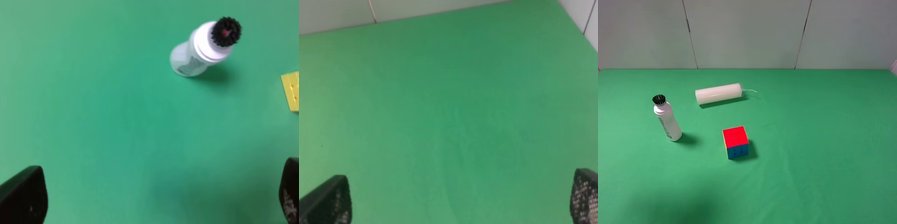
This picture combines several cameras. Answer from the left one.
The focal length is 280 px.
Q: Depth order question: does the surface at x=283, y=136 come after the small white plastic bottle seen at x=201, y=51 going away from the camera? (yes/no)
A: yes
Q: Is the surface at x=260, y=88 or the surface at x=185, y=53 the nearer one?
A: surface at x=185, y=53
Q: distance camera the surface at x=238, y=192
Measure in millimetres. A rough figure will do. Just the number.
A: 414
